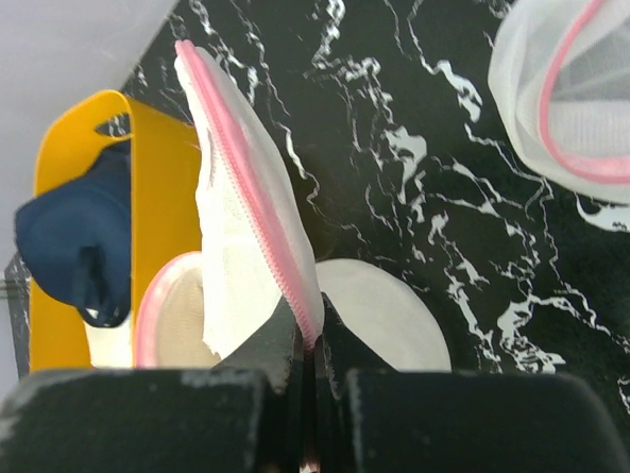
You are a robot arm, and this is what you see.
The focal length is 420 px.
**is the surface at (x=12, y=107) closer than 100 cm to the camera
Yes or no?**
yes

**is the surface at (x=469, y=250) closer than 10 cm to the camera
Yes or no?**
no

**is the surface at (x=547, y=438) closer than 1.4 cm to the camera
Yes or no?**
no

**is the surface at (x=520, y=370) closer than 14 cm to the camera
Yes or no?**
no

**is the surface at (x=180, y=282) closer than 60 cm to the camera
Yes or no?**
yes

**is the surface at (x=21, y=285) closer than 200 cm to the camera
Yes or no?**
yes

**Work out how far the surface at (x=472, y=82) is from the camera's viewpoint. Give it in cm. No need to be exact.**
28 cm

